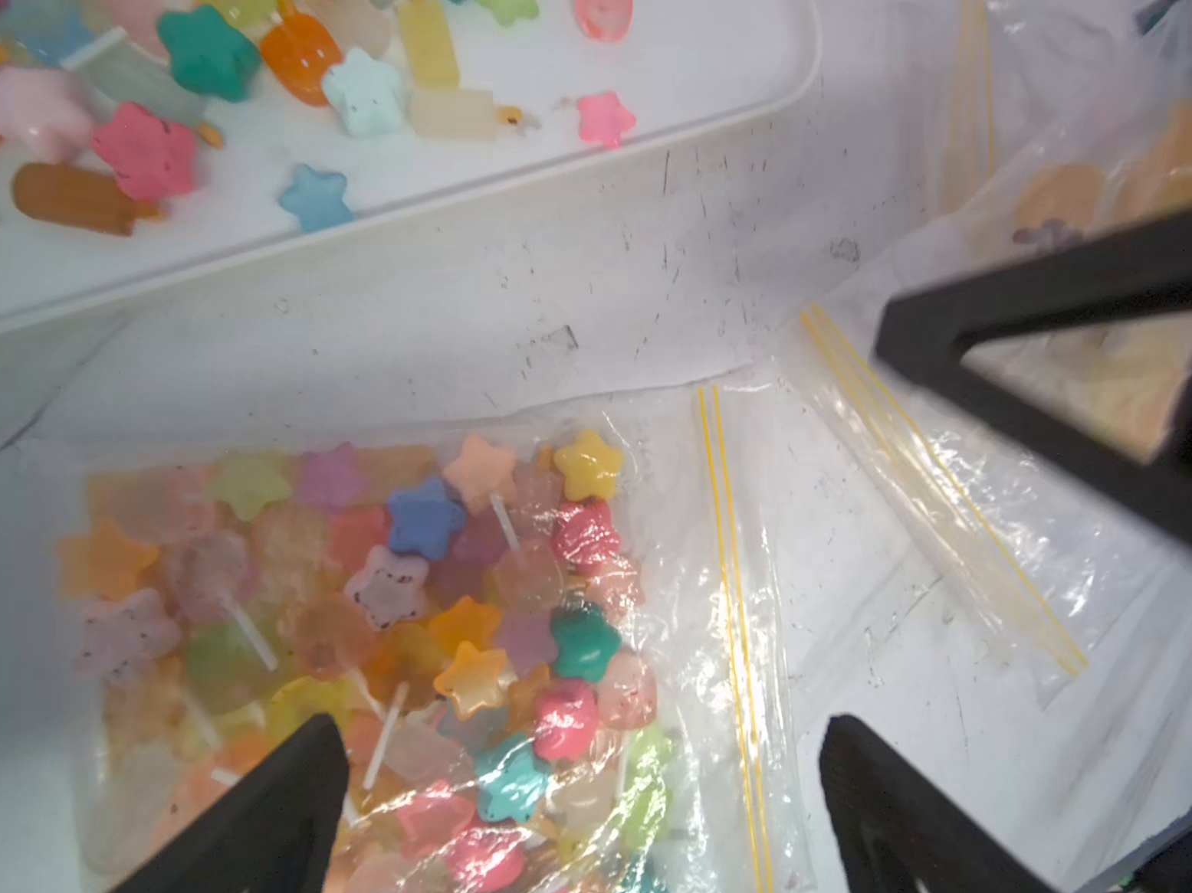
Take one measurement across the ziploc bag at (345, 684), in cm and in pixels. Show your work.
True size ≈ 21.7 cm
Endpoints: (82, 709), (777, 645)
Size in pixels = √((777 - 82)² + (709 - 645)²) = 698 px
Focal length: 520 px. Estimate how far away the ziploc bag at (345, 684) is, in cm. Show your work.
Distance from the camera = focal length · true size / size in pixels = 520 · 21.7 / 698 = 16.2 cm
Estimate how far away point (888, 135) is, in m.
0.23
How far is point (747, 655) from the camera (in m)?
0.19
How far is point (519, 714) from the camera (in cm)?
16.0
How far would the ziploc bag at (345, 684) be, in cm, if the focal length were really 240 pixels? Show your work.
Distance from the camera = focal length · true size / size in pixels = 240 · 21.7 / 698 = 7.5 cm
